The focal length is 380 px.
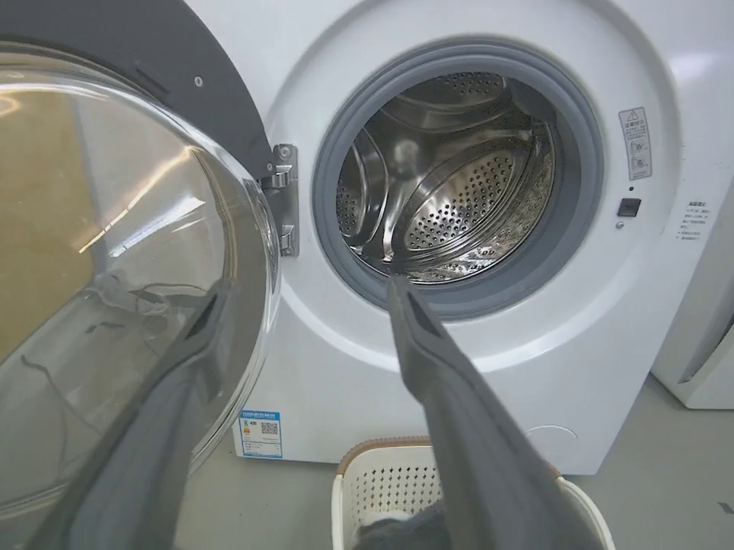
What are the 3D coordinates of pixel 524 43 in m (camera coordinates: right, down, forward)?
(0.160, -0.238, 0.389)

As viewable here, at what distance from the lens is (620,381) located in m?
0.566

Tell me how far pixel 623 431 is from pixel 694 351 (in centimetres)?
22.8

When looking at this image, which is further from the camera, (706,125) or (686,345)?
(686,345)

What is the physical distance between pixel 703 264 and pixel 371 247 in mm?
671

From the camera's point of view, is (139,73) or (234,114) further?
(234,114)

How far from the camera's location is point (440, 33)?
0.384 m

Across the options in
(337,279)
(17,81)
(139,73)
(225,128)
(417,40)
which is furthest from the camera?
(337,279)

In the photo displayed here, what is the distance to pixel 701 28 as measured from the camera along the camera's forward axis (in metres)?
0.374

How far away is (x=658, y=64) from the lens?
0.390m

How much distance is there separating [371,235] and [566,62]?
0.538 meters

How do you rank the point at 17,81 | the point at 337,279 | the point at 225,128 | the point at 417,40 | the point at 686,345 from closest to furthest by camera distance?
the point at 17,81 → the point at 225,128 → the point at 417,40 → the point at 337,279 → the point at 686,345

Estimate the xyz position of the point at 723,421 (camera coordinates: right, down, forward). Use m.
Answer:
(0.743, 0.306, 0.831)

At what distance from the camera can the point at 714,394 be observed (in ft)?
2.710

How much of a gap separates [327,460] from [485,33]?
0.643m

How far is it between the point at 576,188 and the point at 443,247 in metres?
0.421

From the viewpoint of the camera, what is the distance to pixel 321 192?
1.471 feet

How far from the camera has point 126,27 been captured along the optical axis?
21.6 centimetres

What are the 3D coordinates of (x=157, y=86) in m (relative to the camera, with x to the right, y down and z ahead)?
(-0.148, -0.134, 0.241)

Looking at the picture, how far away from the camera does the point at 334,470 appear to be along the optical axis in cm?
64.7

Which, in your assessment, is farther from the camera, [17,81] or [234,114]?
[234,114]

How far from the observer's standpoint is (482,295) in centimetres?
52.6

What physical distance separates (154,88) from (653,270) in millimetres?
571
